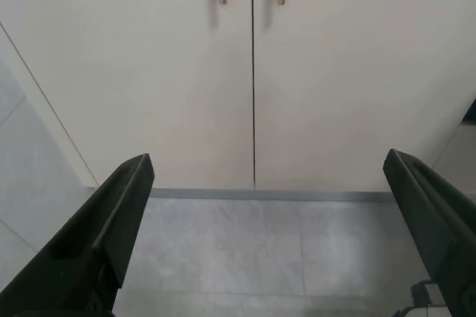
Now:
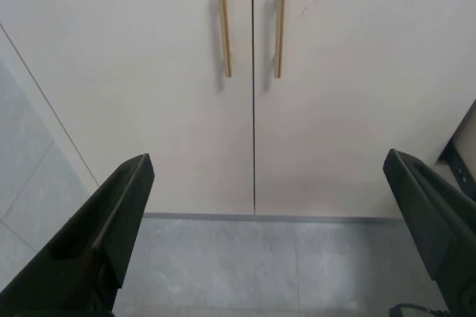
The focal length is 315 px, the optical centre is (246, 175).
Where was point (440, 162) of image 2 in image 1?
[465, 122]
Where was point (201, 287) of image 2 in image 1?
[195, 270]
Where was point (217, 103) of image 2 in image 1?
[210, 46]
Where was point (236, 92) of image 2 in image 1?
[231, 30]
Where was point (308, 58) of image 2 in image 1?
out of view
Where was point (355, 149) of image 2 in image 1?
[369, 106]
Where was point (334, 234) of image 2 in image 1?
[342, 213]
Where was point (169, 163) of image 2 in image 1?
[157, 125]
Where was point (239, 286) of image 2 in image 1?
[238, 269]
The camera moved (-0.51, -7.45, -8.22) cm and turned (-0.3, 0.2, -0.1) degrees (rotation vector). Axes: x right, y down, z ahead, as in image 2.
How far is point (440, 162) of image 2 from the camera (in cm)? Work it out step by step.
Same point in image 1: (465, 122)
Lens distortion: small
With the camera's turn undone = (465, 122) rotated by (0.3, -0.2, 0.1) degrees = (464, 121)
Parallax in y = 121 − 162 = -41 px
Pixels from centre = 121 − 175 = -54 px
Depth = (focal length × move down − pixels from centre × move ahead) / parallax = (315 × (-7.45) − (-54) × (-8.22)) / (-41) = (-2346.75 − 443.88) / (-41) = -2790.63 / (-41) = 68.1 cm
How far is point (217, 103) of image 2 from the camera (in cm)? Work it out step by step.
Same point in image 1: (210, 46)
Lens distortion: small
With the camera's turn undone = (210, 46) rotated by (0.3, -0.2, 0.1) degrees = (209, 44)
Parallax in y = 44 − 103 = -59 px
Pixels from centre = 44 − 175 = -131 px
Depth = (focal length × move down − pixels from centre × move ahead) / parallax = (315 × (-7.45) − (-131) × (-8.22)) / (-59) = (-2346.75 − 1076.82) / (-59) = -3423.57 / (-59) = 58.0 cm
